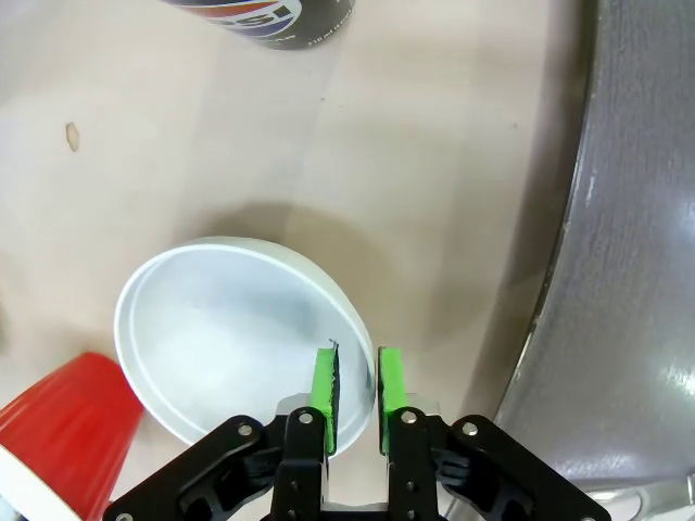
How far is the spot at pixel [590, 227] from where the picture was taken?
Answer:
15.6 centimeters
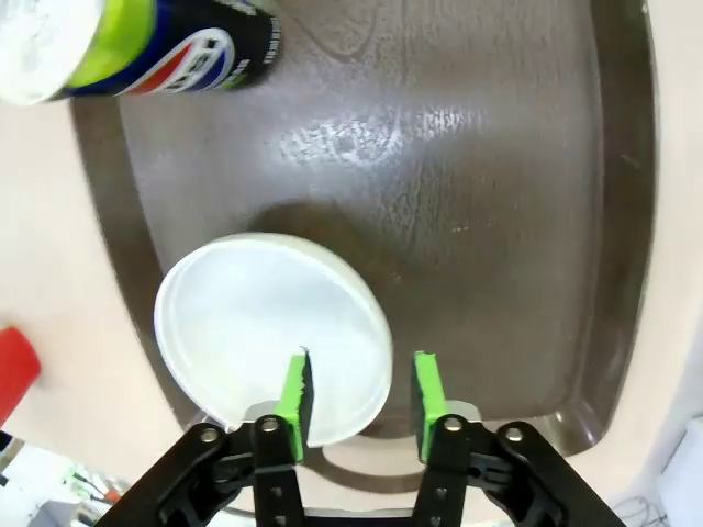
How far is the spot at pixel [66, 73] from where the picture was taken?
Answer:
6.3 centimeters
